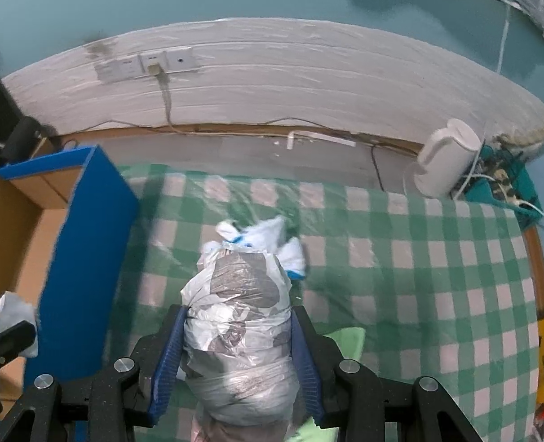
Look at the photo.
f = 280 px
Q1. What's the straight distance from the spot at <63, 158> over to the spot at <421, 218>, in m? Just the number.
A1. 0.449

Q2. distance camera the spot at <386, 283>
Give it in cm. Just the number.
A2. 30.7

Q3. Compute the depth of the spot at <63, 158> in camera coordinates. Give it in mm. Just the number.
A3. 243

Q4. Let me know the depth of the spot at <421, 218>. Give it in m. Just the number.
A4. 0.337

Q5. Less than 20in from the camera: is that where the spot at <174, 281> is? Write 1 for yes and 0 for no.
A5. 1

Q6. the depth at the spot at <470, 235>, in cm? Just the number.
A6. 33.2

